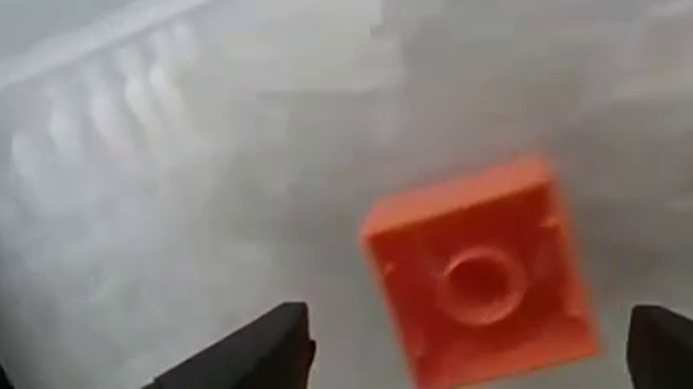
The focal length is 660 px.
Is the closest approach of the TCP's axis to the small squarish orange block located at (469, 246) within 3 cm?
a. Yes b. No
a
